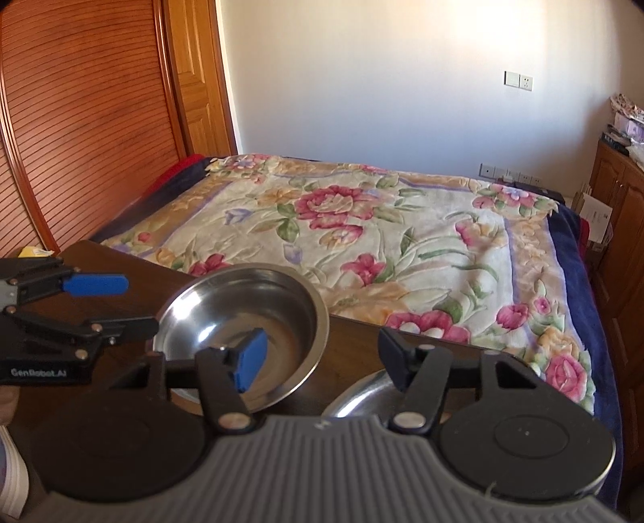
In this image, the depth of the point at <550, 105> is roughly 105.2cm.
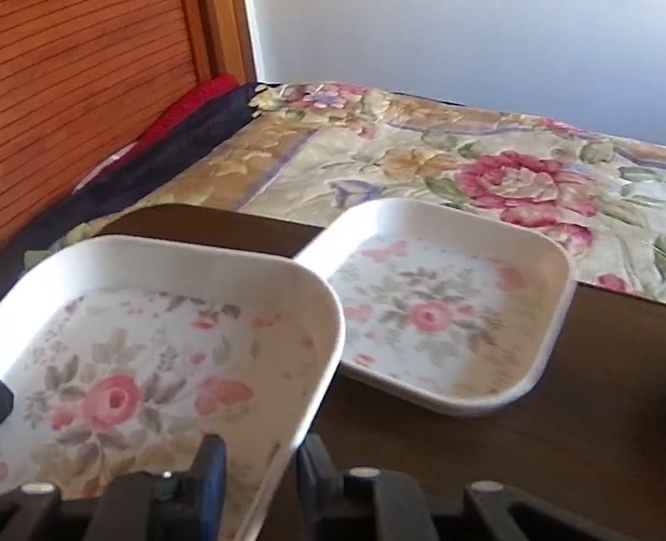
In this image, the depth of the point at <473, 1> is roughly 161.9cm.
